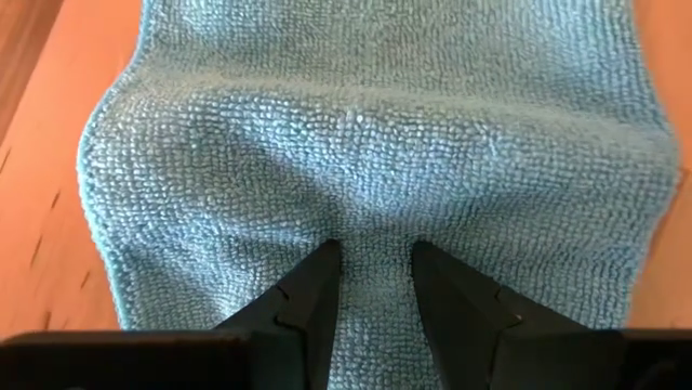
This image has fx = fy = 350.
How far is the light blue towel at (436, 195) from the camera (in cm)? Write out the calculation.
Physical span ≈ 16.6 cm
Edge pixels: (81, 195), (671, 195)
Span in pixels = 671 - 81 = 590 px
Depth = focal length × physical span / span in pixels = 350 × 16.6 / 590 = 9.8 cm
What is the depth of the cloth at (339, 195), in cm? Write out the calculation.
Physical span ≈ 16.6 cm
Edge pixels: (81, 195), (671, 195)
Span in pixels = 671 - 81 = 590 px
Depth = focal length × physical span / span in pixels = 350 × 16.6 / 590 = 9.8 cm
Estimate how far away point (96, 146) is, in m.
0.096
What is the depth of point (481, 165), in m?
0.095
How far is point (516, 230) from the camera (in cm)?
10.0
